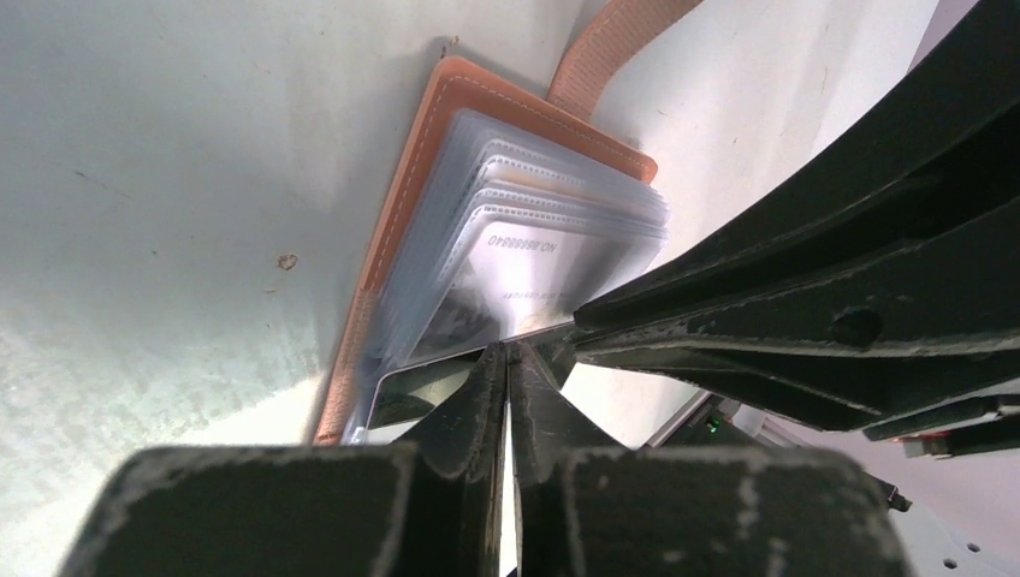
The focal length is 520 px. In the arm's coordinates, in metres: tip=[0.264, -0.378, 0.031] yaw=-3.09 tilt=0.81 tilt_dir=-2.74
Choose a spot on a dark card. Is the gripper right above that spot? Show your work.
Dark card: pixel (415, 391)
Where the gripper would land: (460, 319)
Offset right in the image: about -0.027 m
Offset up in the image: about -0.002 m
Image right, in the arm's axes = (cos(yaw), sin(yaw)) = (cos(-3.09), sin(-3.09)) = (-0.999, -0.052)
Image up, in the arm's axes = (-sin(yaw), cos(yaw)) = (0.052, -0.999)
Move = offset right * image right + offset up * image up = -0.027 * (-0.999, -0.052) + (-0.002) * (0.052, -0.999) = (0.027, 0.003) m
Target = tip + move = (0.264, -0.378) + (0.027, 0.003) = (0.291, -0.375) m
Length of the move = sqrt(0.027^2 + 0.003^2) = 0.027 m
Lined up (within 0.02 m)? 0.027 >= 0.02, so no
